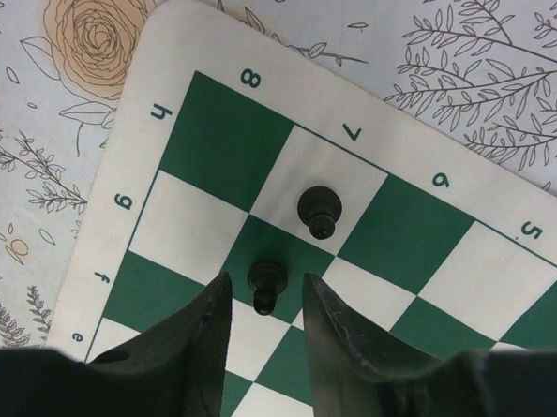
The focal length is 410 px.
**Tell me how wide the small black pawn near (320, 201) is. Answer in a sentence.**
I'd say 1.5 cm.

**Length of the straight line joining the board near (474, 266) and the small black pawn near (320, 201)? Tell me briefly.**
Straight line: 6.6 cm.

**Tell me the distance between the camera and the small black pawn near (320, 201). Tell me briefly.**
About 14.2 cm from the camera.

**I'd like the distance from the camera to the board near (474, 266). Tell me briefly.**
15.3 cm.

